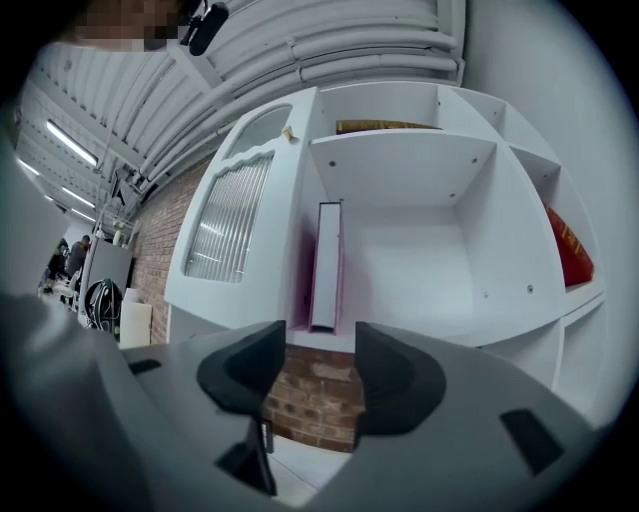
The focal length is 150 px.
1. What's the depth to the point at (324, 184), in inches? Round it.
approx. 14 in
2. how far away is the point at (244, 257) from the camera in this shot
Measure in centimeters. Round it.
approx. 20 cm
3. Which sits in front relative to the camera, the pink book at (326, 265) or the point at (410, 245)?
the pink book at (326, 265)
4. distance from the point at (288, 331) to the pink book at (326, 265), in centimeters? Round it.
approx. 9 cm
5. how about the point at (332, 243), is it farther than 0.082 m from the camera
yes
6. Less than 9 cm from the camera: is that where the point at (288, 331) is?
no
